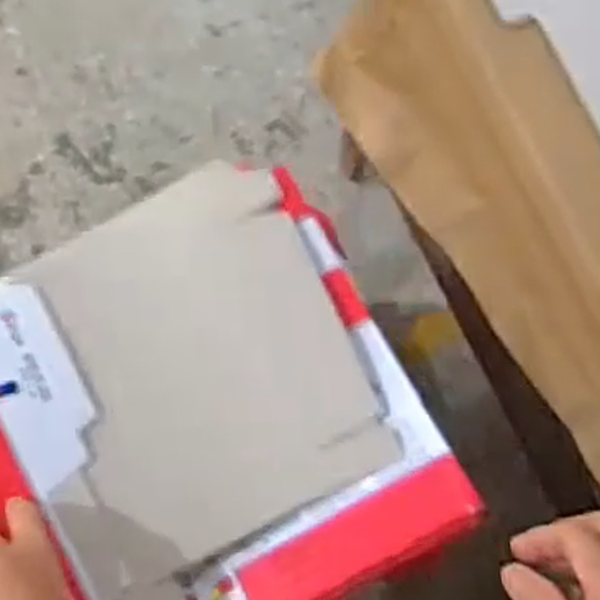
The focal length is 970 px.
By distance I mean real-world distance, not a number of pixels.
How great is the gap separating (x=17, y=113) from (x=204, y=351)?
0.762 metres

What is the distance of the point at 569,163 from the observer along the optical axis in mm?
627

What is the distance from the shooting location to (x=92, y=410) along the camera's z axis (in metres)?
0.663

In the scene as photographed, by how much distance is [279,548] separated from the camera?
691 mm

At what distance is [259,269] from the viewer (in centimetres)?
69.7

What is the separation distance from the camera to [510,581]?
527 mm

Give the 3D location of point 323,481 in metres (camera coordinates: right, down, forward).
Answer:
(0.017, 0.131, 0.699)

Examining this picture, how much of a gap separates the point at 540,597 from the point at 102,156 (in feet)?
3.171

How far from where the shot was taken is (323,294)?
0.709m

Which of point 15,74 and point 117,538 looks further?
point 15,74

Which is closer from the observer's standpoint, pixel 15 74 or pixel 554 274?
pixel 554 274

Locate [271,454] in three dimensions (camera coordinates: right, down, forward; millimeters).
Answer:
(-21, 112, 698)

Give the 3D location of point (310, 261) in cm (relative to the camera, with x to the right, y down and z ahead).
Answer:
(0.7, -2.8, 71.0)

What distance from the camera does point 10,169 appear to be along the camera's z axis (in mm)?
1305

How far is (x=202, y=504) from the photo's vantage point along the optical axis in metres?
0.686

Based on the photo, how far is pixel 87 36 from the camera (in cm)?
136.5

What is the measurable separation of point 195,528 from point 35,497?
118mm

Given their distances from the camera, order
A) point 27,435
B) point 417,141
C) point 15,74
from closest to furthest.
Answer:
point 27,435 < point 417,141 < point 15,74

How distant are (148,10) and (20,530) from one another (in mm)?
932

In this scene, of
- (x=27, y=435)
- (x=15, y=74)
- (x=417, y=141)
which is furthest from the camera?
(x=15, y=74)

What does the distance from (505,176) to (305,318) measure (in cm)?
16.8

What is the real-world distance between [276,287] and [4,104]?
2.537 ft

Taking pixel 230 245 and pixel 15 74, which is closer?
pixel 230 245
